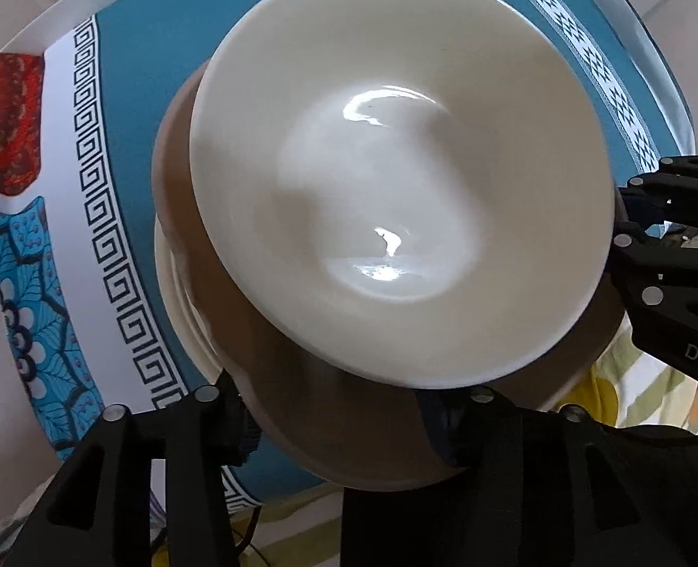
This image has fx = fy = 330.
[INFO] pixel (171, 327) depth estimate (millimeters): 159
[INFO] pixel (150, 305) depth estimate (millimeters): 158
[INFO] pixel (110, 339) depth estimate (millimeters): 151
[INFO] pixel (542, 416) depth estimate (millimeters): 66
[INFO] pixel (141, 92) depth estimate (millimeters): 167
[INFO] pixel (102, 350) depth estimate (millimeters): 149
